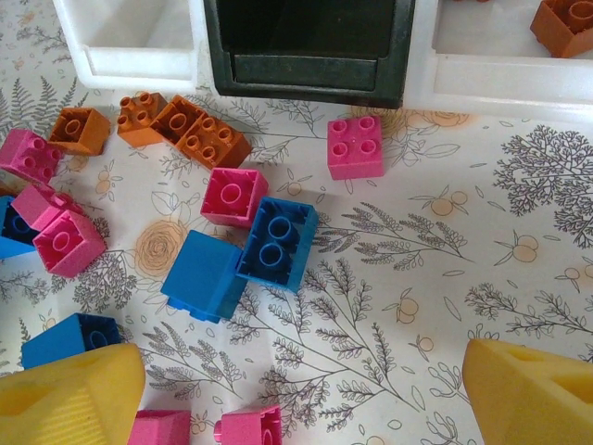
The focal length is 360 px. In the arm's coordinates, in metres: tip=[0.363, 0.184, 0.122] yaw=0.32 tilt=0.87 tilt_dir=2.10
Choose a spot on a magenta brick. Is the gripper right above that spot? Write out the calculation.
Magenta brick: pixel (235, 190)
Going straight down, the gripper lands at: (352, 368)
Error right in the image ≈ -0.060 m
Error up in the image ≈ 0.102 m
Image right, in the arm's axes = (cos(yaw), sin(yaw)) = (cos(0.32), sin(0.32)) = (0.949, 0.315)
Image up, in the arm's axes = (-sin(yaw), cos(yaw)) = (-0.315, 0.949)
Move = error right · image right + error up · image up = -0.060 · (0.949, 0.315) + 0.102 · (-0.315, 0.949) = (-0.089, 0.078) m
Goal = tip + move = (0.363, 0.184) + (-0.089, 0.078) = (0.274, 0.262) m
Length of the move = √((-0.089)² + 0.078²) = 0.118 m
Lined up (within 0.02 m)? 0.118 ≥ 0.02, so no
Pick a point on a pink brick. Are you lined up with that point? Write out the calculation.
Pink brick: pixel (355, 152)
Going straight down, the gripper lands at: (352, 368)
Error right in the image ≈ 0.014 m
Error up in the image ≈ 0.115 m
Image right, in the arm's axes = (cos(yaw), sin(yaw)) = (cos(0.32), sin(0.32)) = (0.949, 0.315)
Image up, in the arm's axes = (-sin(yaw), cos(yaw)) = (-0.315, 0.949)
Move = error right · image right + error up · image up = 0.014 · (0.949, 0.315) + 0.115 · (-0.315, 0.949) = (-0.023, 0.114) m
Goal = tip + move = (0.363, 0.184) + (-0.023, 0.114) = (0.340, 0.298) m
Length of the move = √((-0.023)² + 0.114²) = 0.116 m
Lined up (within 0.02 m)? 0.116 ≥ 0.02, so no
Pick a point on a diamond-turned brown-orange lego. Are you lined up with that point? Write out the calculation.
Diamond-turned brown-orange lego: pixel (81, 130)
Going straight down, the gripper lands at: (352, 368)
Error right in the image ≈ -0.188 m
Error up in the image ≈ 0.171 m
Image right, in the arm's axes = (cos(yaw), sin(yaw)) = (cos(0.32), sin(0.32)) = (0.949, 0.315)
Image up, in the arm's axes = (-sin(yaw), cos(yaw)) = (-0.315, 0.949)
Move = error right · image right + error up · image up = -0.188 · (0.949, 0.315) + 0.171 · (-0.315, 0.949) = (-0.232, 0.103) m
Goal = tip + move = (0.363, 0.184) + (-0.232, 0.103) = (0.131, 0.287) m
Length of the move = √((-0.232)² + 0.103²) = 0.254 m
Lined up (within 0.02 m)? 0.254 ≥ 0.02, so no
